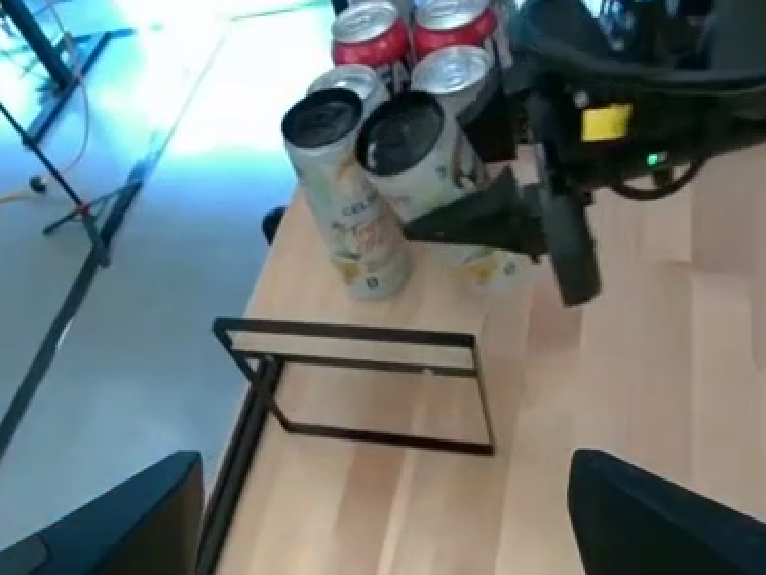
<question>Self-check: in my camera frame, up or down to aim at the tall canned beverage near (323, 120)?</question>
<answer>Up.</answer>
